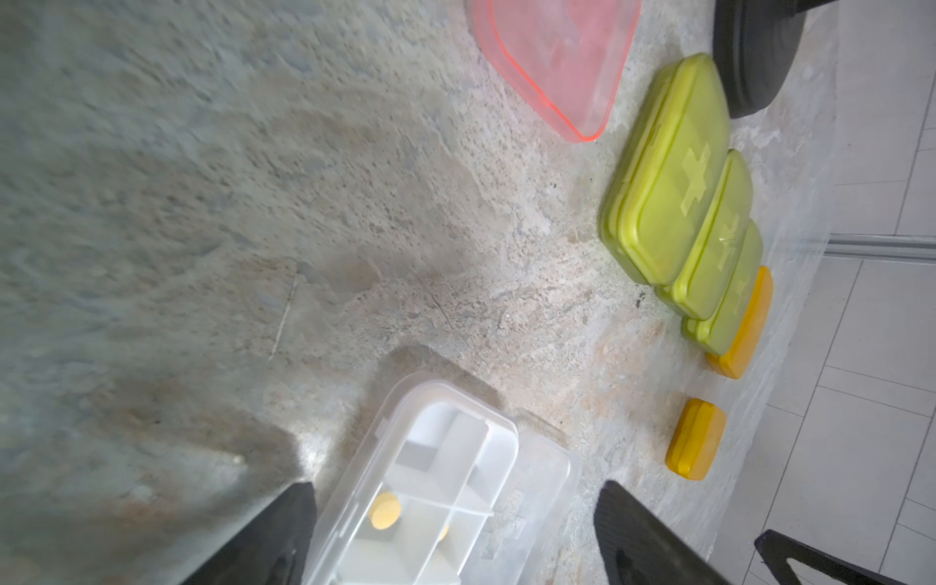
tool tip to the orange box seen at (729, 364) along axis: 0.178 m
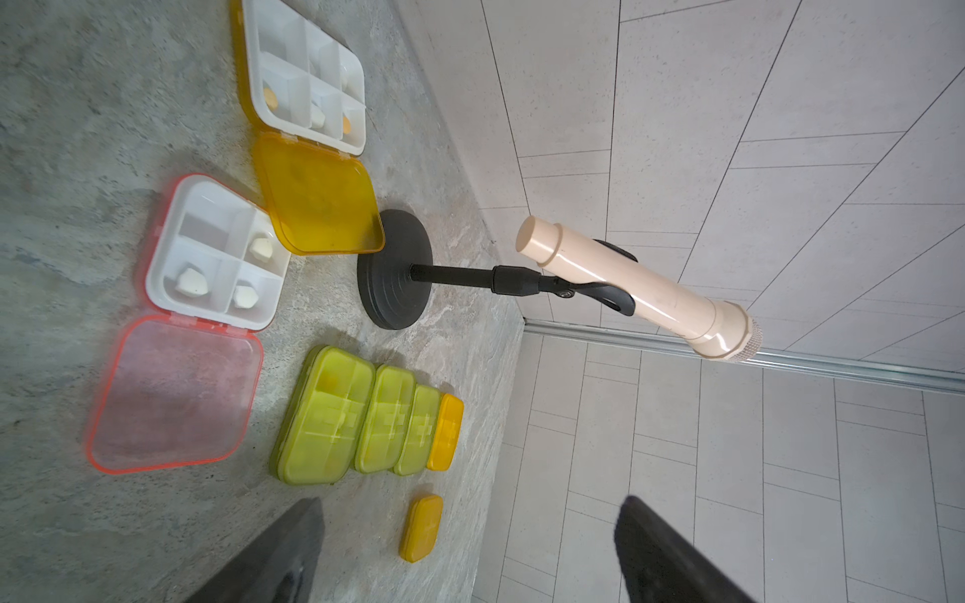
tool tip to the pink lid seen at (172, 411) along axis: 0.075 m
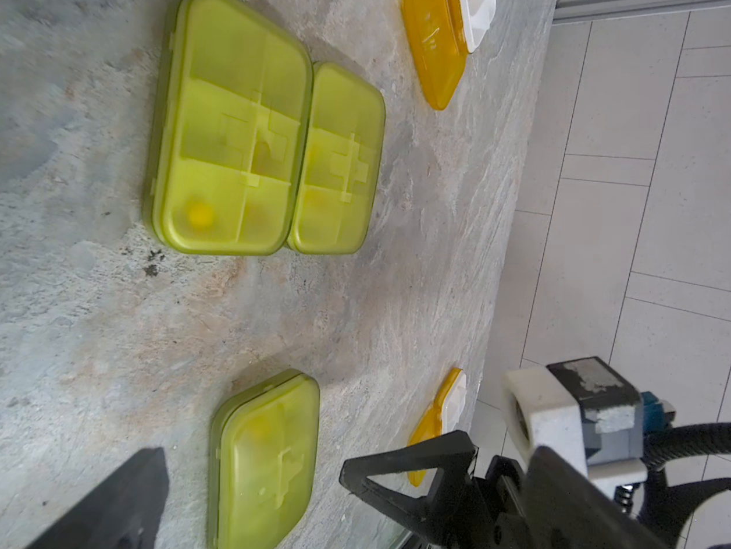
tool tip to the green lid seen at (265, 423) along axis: 0.087 m
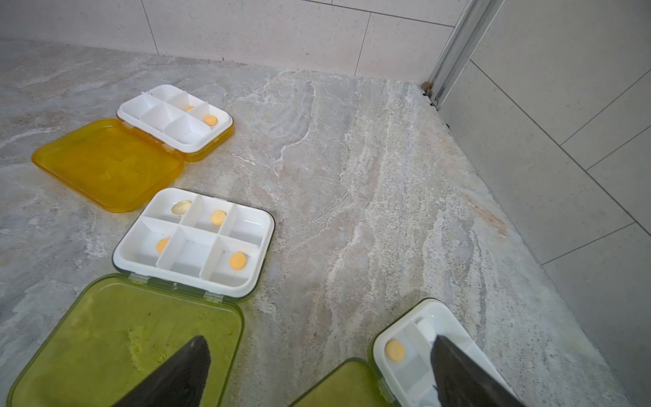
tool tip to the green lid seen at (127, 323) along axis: 0.036 m
